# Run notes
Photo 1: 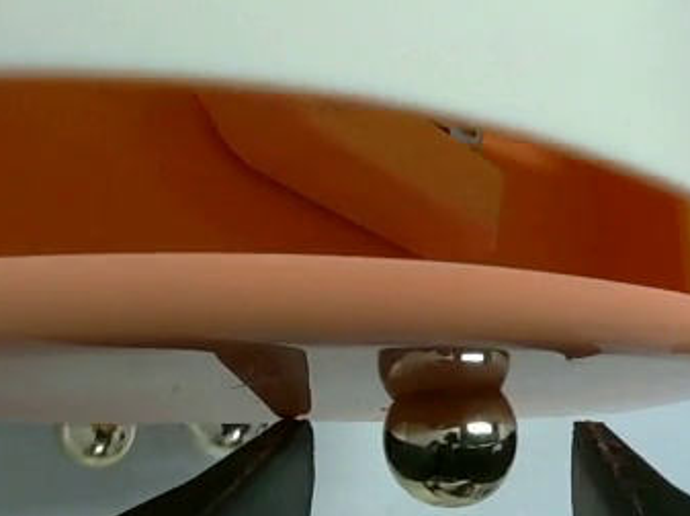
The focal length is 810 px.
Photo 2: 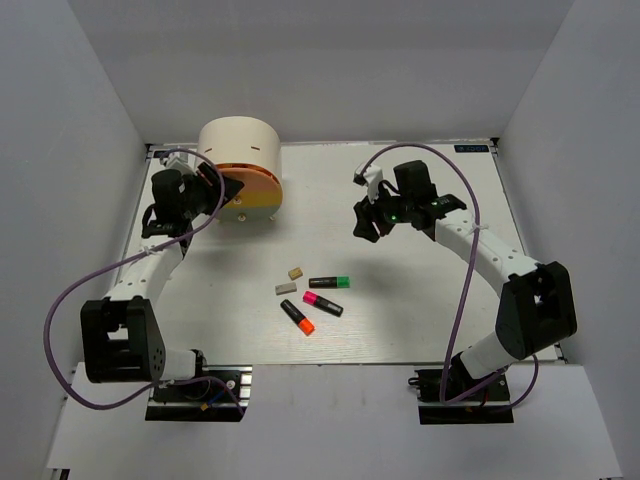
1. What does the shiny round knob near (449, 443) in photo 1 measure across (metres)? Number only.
0.020
